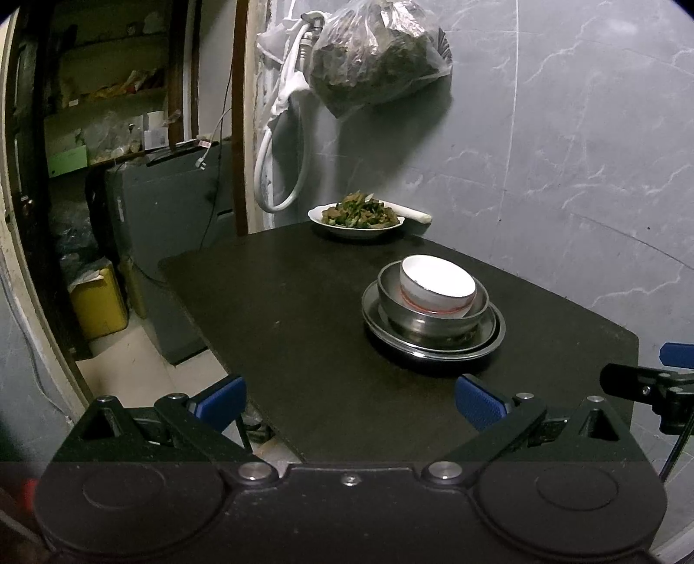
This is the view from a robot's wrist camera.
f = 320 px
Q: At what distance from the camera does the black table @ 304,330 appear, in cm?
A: Approx. 37.2cm.
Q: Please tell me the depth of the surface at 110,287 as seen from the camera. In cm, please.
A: Approx. 134.3cm.
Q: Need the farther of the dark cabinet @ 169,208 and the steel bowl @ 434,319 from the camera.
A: The dark cabinet.
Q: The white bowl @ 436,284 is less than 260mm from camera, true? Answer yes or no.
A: No.
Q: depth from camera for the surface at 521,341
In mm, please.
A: Approx. 367mm.
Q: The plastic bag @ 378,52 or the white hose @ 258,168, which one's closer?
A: The plastic bag.
